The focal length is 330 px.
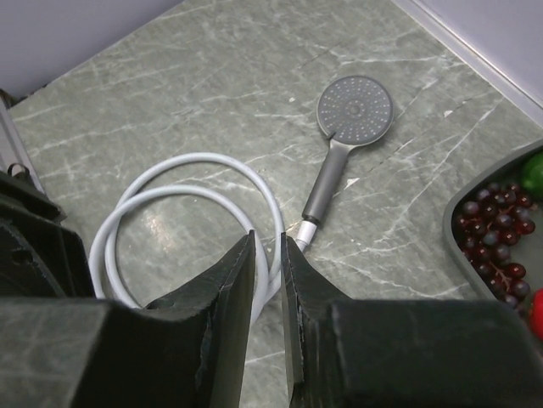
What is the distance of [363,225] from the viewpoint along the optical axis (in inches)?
19.29

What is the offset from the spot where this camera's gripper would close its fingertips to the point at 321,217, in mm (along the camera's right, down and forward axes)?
(68, 3, 324)

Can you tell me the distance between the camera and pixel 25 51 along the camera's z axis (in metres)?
0.60

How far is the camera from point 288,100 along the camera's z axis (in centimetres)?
56.9

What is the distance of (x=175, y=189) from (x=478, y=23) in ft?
1.83

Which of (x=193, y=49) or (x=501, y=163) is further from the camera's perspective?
(x=193, y=49)

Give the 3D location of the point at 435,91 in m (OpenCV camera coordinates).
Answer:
(0.261, -0.183, 0.547)

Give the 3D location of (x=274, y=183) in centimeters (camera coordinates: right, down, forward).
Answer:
(-0.5, -3.0, 52.5)

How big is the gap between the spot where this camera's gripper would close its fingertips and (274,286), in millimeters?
332

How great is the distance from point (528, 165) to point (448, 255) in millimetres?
161

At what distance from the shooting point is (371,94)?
1.694 ft

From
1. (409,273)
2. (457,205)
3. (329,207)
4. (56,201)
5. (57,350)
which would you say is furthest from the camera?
(56,201)

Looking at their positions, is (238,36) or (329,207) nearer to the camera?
(329,207)

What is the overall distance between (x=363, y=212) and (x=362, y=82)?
0.21 m

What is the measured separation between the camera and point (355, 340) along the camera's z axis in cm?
3.1

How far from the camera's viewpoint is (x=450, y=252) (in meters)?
0.44

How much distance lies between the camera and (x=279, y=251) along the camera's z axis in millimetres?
480

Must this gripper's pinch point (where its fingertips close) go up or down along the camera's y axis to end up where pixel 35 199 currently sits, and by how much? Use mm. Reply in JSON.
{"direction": "up", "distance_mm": 20}

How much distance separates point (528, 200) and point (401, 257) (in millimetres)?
179

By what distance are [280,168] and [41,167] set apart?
422 millimetres

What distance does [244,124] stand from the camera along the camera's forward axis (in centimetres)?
56.3

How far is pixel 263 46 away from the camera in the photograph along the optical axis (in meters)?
0.61

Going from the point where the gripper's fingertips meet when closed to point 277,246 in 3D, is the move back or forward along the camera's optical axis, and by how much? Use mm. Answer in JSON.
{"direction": "forward", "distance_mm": 334}

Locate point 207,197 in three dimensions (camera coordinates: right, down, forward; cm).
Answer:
(-11.1, -0.7, 52.9)

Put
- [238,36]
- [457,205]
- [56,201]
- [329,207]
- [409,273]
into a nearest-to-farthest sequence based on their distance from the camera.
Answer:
[457,205] → [409,273] → [329,207] → [56,201] → [238,36]

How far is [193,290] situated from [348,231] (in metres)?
0.42
